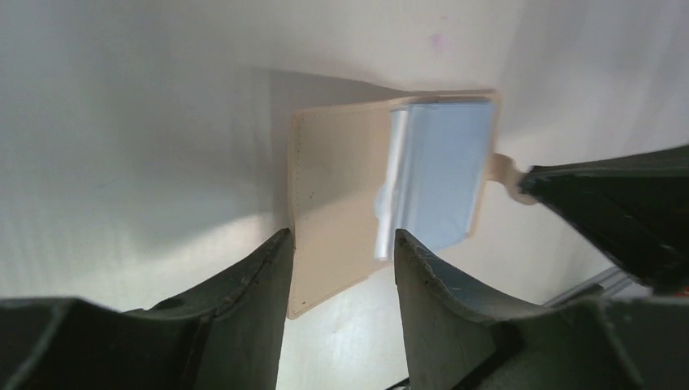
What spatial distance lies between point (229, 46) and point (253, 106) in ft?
0.077

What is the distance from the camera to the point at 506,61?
0.706 feet

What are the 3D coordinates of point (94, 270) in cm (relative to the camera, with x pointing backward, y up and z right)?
(-12.9, -2.7, -9.4)

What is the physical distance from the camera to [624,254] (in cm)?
18.8

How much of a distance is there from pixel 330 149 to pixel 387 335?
0.501 feet

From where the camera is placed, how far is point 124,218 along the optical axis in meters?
0.128

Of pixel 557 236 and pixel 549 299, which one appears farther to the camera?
pixel 549 299

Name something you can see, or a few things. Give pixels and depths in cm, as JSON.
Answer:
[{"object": "translucent blue sleeve", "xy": [443, 175], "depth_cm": 21.6}]

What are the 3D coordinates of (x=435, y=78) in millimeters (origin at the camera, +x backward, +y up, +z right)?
(-188, 64, 48)

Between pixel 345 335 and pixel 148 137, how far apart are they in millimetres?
166

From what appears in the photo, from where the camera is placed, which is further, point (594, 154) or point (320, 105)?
point (594, 154)

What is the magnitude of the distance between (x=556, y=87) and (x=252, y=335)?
274 mm

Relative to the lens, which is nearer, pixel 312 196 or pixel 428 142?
pixel 312 196

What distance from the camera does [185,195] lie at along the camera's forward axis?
0.138 metres

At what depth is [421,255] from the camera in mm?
109

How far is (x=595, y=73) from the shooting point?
281mm

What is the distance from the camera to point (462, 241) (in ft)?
0.848

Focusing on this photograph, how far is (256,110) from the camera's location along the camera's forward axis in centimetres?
14.1
